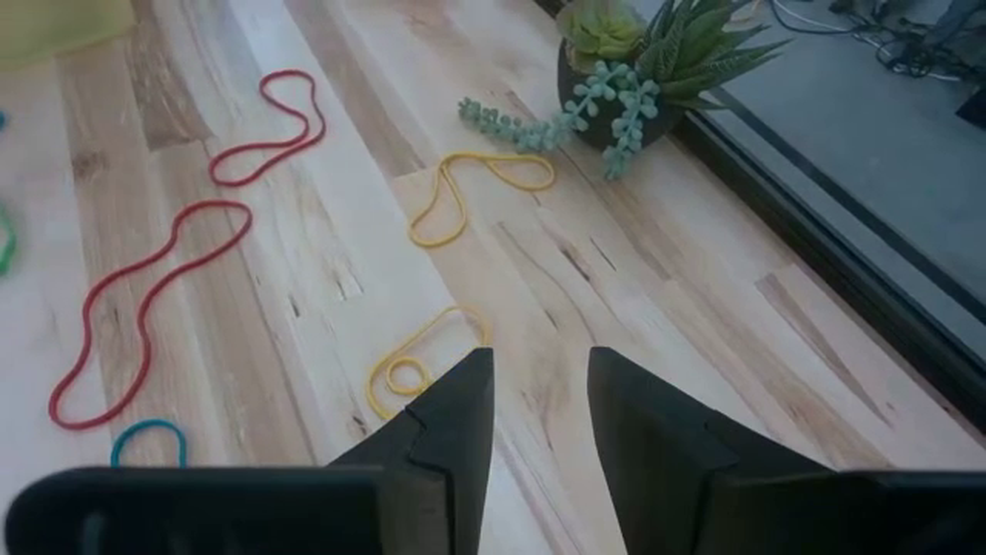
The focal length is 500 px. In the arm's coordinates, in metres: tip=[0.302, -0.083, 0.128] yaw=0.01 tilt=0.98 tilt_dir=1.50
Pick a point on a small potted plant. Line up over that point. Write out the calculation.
Small potted plant: at (638, 68)
Going straight down, the gripper lands at: (481, 504)
Error right in the image ≈ 0.086 m
Error up in the image ≈ 0.239 m
Image right, in the arm's axes = (cos(yaw), sin(yaw)) = (cos(0.01), sin(0.01)) = (1.000, 0.010)
Image up, in the arm's axes = (-sin(yaw), cos(yaw)) = (-0.010, 1.000)
Move = error right × image right + error up × image up = 0.086 × (1.000, 0.010) + 0.239 × (-0.010, 1.000) = (0.084, 0.240) m
Goal = tip + move = (0.302, -0.083) + (0.084, 0.240) = (0.386, 0.157) m
Distance to move = √(0.084² + 0.240²) = 0.254 m
Lined up to begin with (within 0.02 m)? 0.254 ≥ 0.02, so no
